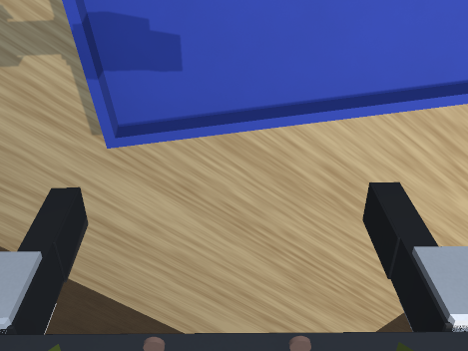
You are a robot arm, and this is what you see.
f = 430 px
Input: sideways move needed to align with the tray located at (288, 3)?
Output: right by 0.038 m
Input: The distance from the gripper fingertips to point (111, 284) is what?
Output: 0.241 m
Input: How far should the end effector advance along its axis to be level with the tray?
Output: 0.122 m
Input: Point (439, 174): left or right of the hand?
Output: right
